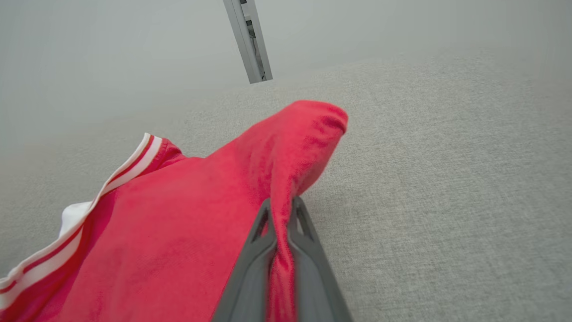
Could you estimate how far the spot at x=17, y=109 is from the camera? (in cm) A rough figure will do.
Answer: around 66 cm
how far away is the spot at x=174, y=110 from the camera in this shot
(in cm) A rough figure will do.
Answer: around 35 cm
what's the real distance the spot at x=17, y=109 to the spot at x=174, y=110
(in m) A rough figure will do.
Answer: around 0.70 m
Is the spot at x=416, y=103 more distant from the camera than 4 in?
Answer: yes
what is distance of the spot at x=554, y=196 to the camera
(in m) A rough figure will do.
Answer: around 0.16 m
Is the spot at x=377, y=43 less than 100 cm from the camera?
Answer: yes
